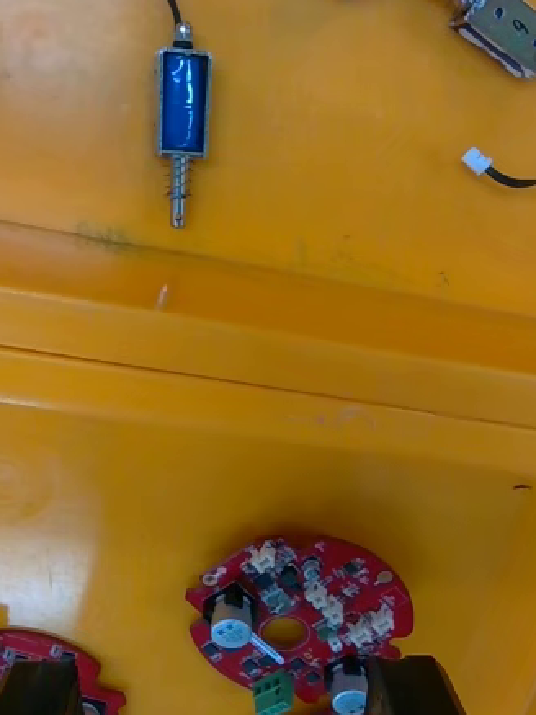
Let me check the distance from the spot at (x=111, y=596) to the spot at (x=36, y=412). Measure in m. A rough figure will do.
Looks like 0.09 m.
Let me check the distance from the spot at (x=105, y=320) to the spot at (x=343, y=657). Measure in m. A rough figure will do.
Looks like 0.19 m.
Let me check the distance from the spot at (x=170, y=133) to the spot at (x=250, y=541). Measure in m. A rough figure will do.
Looks like 0.16 m.
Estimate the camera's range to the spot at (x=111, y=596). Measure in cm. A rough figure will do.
Roughly 26 cm.
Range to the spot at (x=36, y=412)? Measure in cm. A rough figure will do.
I'd estimate 23 cm.
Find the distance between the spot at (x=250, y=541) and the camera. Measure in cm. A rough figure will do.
Close to 26 cm.
